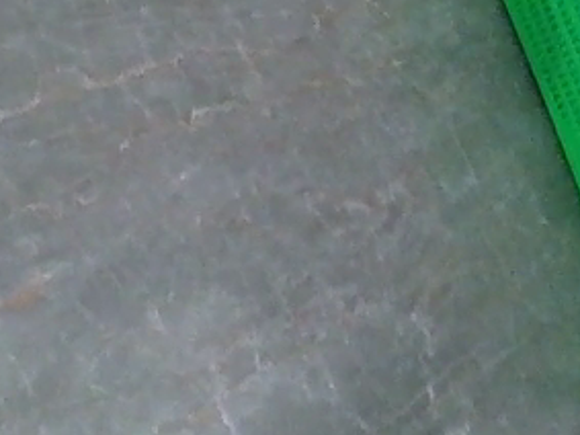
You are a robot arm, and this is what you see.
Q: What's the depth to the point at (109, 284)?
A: 41.8cm
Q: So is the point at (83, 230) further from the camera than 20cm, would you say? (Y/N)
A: Y
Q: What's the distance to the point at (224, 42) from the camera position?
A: 51.3cm
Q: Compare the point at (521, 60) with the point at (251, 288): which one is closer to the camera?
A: the point at (251, 288)
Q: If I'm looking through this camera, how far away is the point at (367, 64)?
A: 56.7cm
